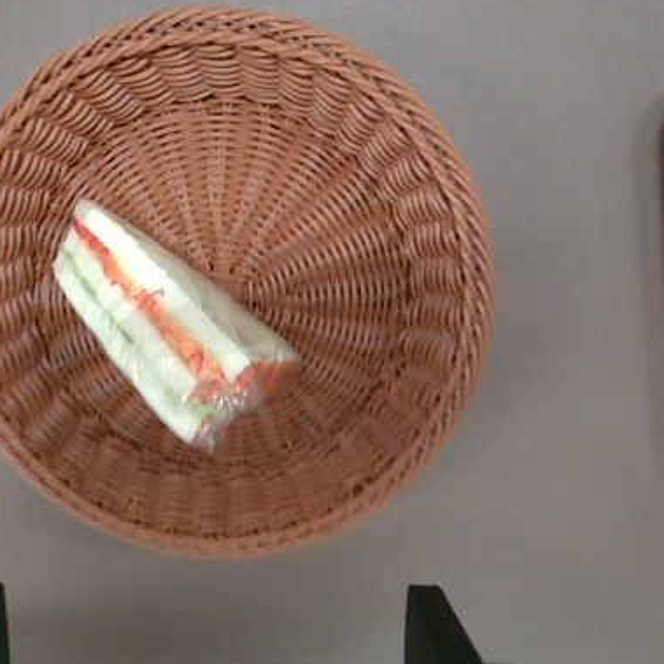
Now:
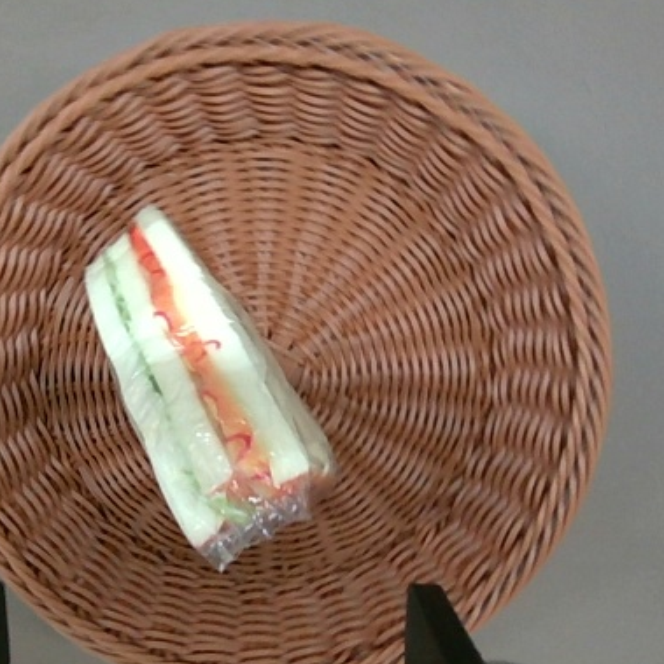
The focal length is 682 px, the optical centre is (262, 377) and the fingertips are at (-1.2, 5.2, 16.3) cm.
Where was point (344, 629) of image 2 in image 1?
[348, 475]
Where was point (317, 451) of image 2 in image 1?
[265, 346]
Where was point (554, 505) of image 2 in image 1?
[471, 327]
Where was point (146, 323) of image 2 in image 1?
[107, 292]
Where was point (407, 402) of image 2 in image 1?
[338, 283]
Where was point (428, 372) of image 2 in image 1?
[347, 253]
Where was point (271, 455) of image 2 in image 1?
[220, 361]
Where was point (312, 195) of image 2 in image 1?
[206, 144]
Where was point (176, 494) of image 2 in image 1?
[164, 411]
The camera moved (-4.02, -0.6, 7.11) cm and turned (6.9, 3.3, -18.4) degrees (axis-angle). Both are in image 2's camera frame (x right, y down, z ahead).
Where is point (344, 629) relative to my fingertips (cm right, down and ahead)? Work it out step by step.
Same point in image 1: (348, 475)
Lens distortion: small
With the camera's turn undone = (348, 475) rotated by (-6.9, -3.3, 18.4) degrees = (261, 575)
Disparity in x = 261 - 344 = -83 px
Pixels from centre = 261 - 262 = -1 px
Depth = (focal length * move right - pixels from centre * move ahead) / disparity = (682 * (-4.02) - (-1) * 7.11) / (-83) = (-2741.64 - (-7.11)) / (-83) = -2734.53 / (-83) = 32.9 cm
Right of the camera ≈ 4.0 cm
Down from the camera ≈ 12.3 cm
Offset = (right, down, depth) - fingertips = (4.0, 12.3, 32.9) - (-1.2, 5.2, 16.3) = (5.2, 7.1, 16.6) cm
Is that point where the fingertips would close? no
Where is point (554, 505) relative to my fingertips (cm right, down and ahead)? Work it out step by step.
Same point in image 1: (471, 327)
Lens distortion: small
With the camera's turn undone = (471, 327) rotated by (-6.9, -3.3, 18.4) degrees = (422, 470)
Disparity in x = 422 - 554 = -132 px
Pixels from centre = 422 - 262 = 160 px
Depth = (focal length * move right - pixels from centre * move ahead) / disparity = (682 * (-4.02) - 160 * 7.11) / (-132) = (-2741.64 - 1137.6) / (-132) = -3879.24 / (-132) = 29.4 cm
Right of the camera = (x - centre x) * depth / focal length = (554 - 262) * 29.4 / 682 = 12.6 cm
Down from the camera = (y - centre y) * depth / focal length = (505 - 377) * 29.4 / 682 = 5.5 cm
Offset = (right, down, depth) - fingertips = (12.6, 5.5, 29.4) - (-1.2, 5.2, 16.3) = (13.8, 0.3, 13.1) cm
Is that point where the fingertips would close? no
